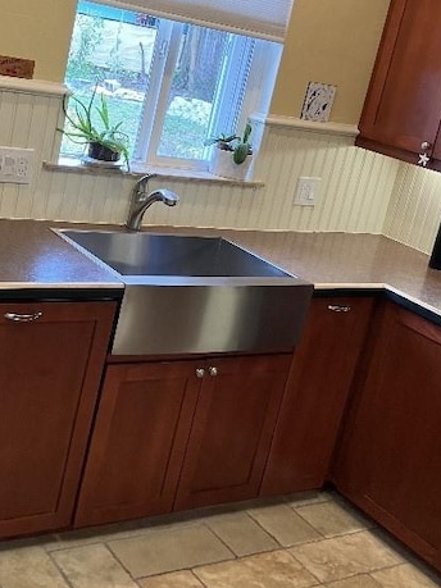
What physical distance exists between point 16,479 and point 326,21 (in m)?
2.07

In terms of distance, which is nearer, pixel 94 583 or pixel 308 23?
pixel 94 583

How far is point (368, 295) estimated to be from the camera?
10.3 ft

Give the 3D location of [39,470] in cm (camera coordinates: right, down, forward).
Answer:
(-53, 52, 262)

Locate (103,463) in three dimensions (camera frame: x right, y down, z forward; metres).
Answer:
(-0.36, 0.51, 2.74)

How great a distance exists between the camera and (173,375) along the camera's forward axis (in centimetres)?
276

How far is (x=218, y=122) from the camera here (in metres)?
3.48

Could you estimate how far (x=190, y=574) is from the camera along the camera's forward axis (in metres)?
2.82

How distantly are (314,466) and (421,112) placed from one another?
55.3 inches

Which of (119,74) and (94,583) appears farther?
(119,74)

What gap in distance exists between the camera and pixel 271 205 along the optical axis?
141 inches

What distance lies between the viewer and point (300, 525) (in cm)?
322

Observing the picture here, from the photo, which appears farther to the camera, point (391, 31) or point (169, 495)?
point (391, 31)

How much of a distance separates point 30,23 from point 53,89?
0.22 meters

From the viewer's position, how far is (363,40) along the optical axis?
141 inches

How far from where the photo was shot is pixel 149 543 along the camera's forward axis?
115 inches

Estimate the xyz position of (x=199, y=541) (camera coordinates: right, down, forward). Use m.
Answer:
(-0.07, 0.81, 2.99)

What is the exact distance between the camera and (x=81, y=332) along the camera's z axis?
251 cm

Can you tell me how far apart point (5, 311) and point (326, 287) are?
3.70ft

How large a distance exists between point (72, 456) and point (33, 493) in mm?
154

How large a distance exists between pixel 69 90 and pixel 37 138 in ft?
0.64
